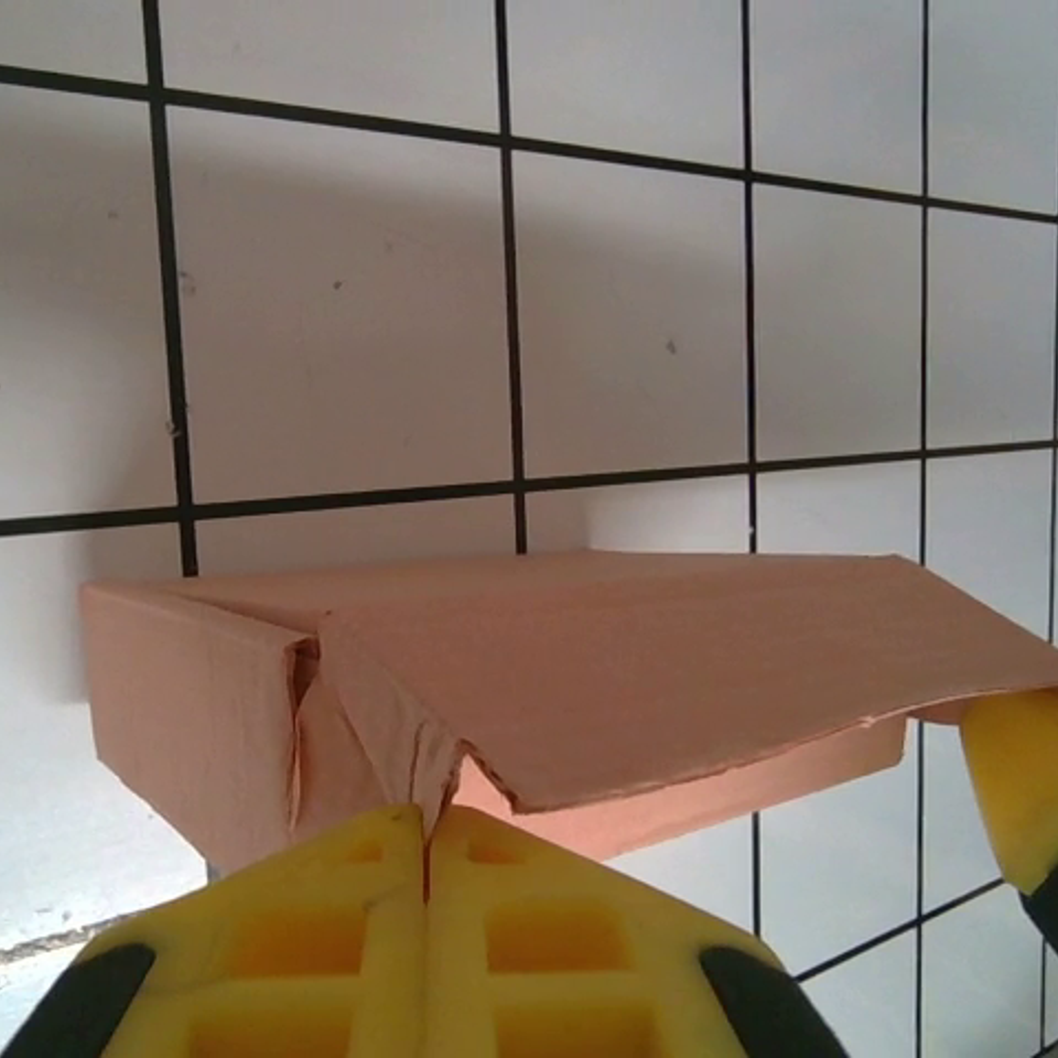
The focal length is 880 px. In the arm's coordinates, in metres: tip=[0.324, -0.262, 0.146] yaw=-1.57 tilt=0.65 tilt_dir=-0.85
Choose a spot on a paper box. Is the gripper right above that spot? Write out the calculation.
Paper box: pixel (671, 739)
Going straight down, the gripper lands at: (296, 764)
Gap right in the image ≈ 0.026 m
Gap up in the image ≈ 0.011 m
Image right, in the arm's axes = (cos(yaw), sin(yaw)) = (cos(-1.57), sin(-1.57)) = (0.001, -1.000)
Image up, in the arm's axes = (-sin(yaw), cos(yaw)) = (1.000, 0.001)
Move = gap right × image right + gap up × image up = 0.026 × (0.001, -1.000) + 0.011 × (1.000, 0.001) = (0.011, -0.026) m
Target = tip + move = (0.324, -0.262) + (0.011, -0.026) = (0.335, -0.288) m
Length of the move = √(0.011² + (-0.026)²) = 0.028 m
Lined up (within 0.02 m)? 0.028 ≥ 0.02, so no
